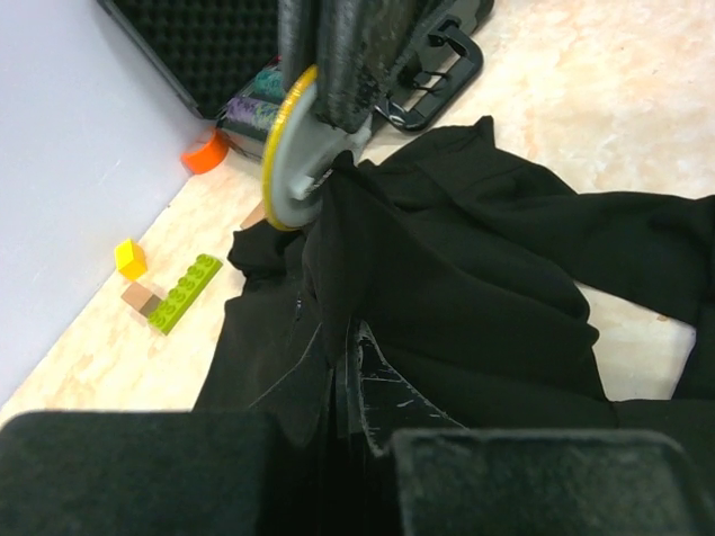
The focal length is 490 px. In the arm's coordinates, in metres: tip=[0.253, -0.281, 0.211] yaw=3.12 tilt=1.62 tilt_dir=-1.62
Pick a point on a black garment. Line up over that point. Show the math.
Black garment: pixel (454, 239)
Spot straight below the gripper: (344, 333)
Gap right in the image ~ 0.017 m
Gap up in the image ~ 0.166 m
Image right, in the arm's axes = (cos(yaw), sin(yaw)) = (cos(3.12), sin(3.12)) = (-1.000, 0.022)
Image up, in the arm's axes = (-sin(yaw), cos(yaw)) = (-0.022, -1.000)
Move = gap right * image right + gap up * image up = 0.017 * (-1.000, 0.022) + 0.166 * (-0.022, -1.000) = (-0.021, -0.166) m
New position = tip + move = (0.253, -0.281) + (-0.021, -0.166) = (0.232, -0.447) m
Length of the move = sqrt((-0.021)**2 + (-0.166)**2) = 0.167 m
Lined up to begin with (within 0.02 m)? 0.167 >= 0.02, so no
